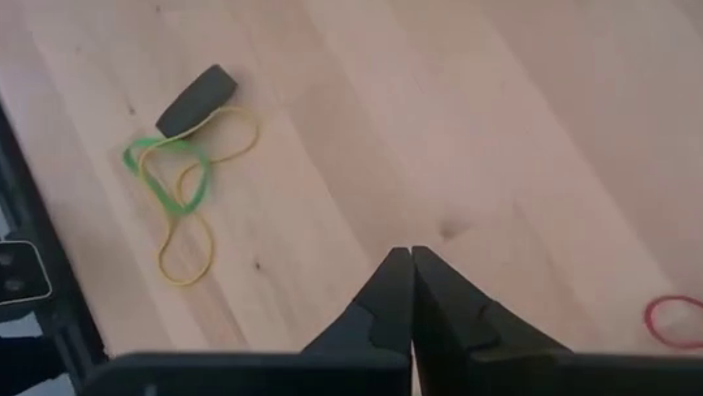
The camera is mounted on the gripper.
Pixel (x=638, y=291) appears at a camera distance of 231 mm.
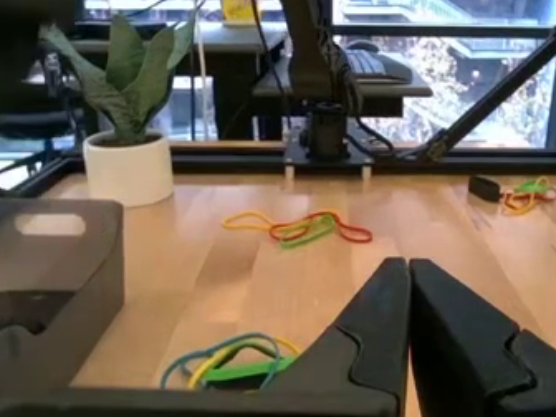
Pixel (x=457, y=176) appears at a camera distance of 741 mm.
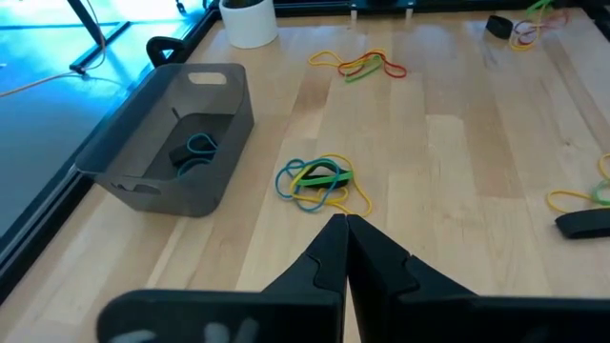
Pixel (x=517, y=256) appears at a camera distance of 288 mm.
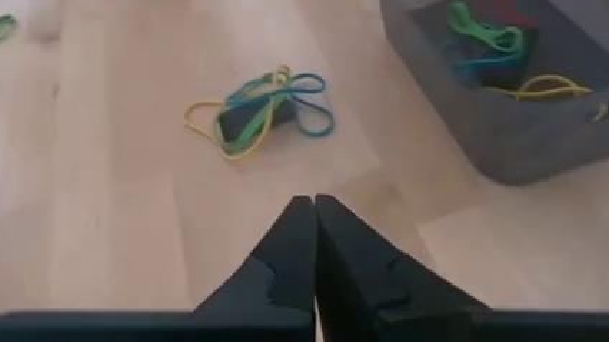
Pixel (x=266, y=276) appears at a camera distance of 68 mm.
